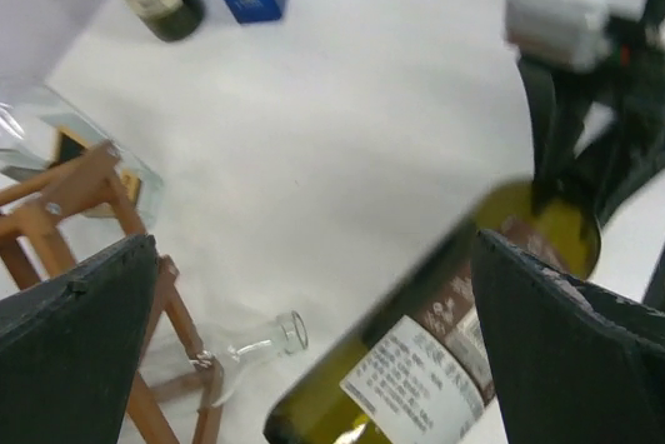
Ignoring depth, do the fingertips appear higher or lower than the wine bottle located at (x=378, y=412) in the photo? higher
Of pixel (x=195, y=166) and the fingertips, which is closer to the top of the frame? pixel (x=195, y=166)
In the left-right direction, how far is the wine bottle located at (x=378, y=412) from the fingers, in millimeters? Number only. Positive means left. -28
